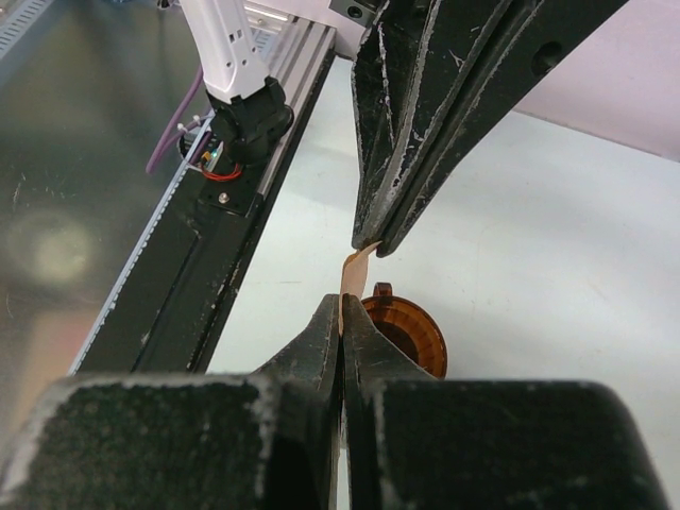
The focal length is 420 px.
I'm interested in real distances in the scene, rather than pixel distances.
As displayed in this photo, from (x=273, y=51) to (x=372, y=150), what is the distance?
25.62 inches

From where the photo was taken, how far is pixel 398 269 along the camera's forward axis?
0.574 metres

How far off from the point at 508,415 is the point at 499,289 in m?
0.585

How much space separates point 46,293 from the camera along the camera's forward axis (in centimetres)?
50.8

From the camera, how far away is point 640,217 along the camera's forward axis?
66.0 centimetres

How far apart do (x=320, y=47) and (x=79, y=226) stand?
486mm

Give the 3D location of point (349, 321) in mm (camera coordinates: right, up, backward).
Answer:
(1, -18, -115)

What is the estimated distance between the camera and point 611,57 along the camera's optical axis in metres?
0.646

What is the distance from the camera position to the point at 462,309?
560 millimetres

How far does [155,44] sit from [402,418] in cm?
81.8

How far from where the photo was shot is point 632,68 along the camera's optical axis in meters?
0.651

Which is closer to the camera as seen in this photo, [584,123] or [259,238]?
[259,238]

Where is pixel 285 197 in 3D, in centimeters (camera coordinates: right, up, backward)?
(-8.6, 8.7, -60.1)

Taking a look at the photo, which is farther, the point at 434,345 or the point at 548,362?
the point at 548,362

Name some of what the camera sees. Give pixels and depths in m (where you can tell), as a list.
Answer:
- dripper (412,335): 0.390 m
- filter (353,274)

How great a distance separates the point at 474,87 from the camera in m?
0.119

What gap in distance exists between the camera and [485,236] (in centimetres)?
61.0
